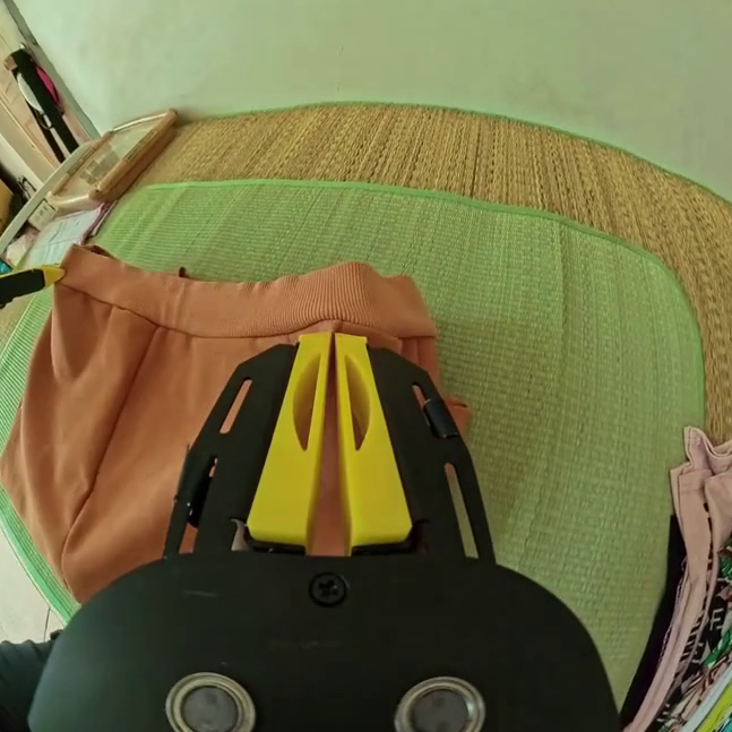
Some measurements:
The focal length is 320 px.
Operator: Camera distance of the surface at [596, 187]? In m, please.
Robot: 0.366 m
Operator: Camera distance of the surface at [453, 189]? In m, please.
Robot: 0.386 m
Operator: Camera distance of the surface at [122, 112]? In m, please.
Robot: 0.581 m
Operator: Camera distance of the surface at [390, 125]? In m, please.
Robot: 0.454 m
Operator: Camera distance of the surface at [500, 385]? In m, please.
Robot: 0.285 m
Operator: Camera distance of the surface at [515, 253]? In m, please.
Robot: 0.334 m
